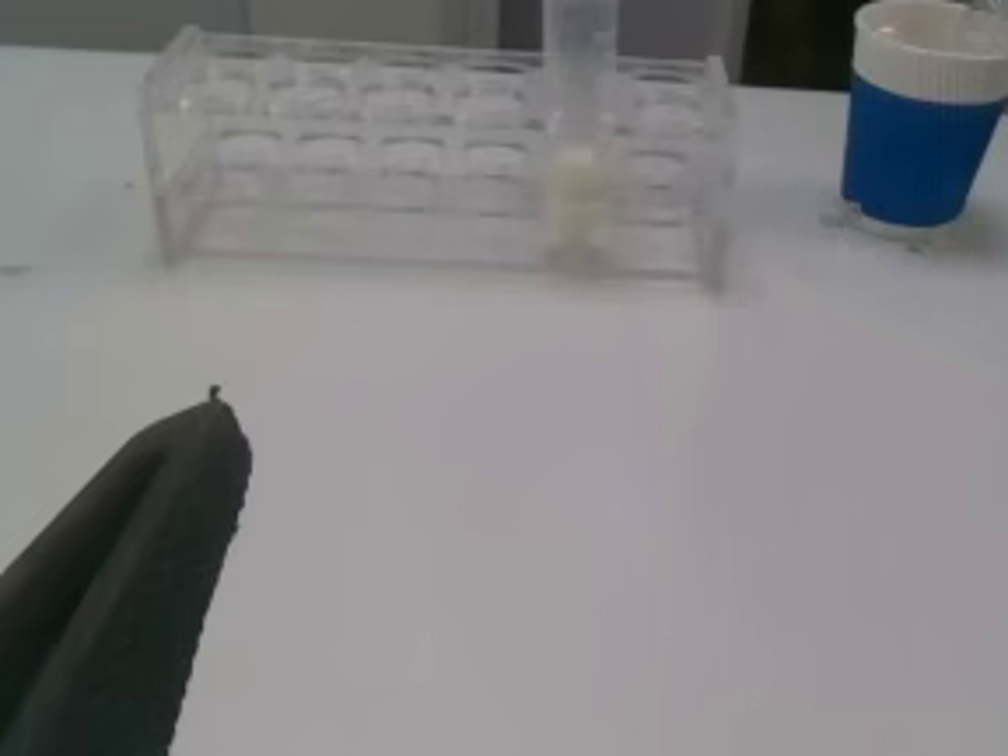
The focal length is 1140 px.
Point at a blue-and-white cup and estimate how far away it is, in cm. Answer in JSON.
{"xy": [936, 50], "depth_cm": 52.1}
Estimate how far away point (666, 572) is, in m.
0.354
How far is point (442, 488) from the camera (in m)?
0.379
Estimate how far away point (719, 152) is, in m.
0.471
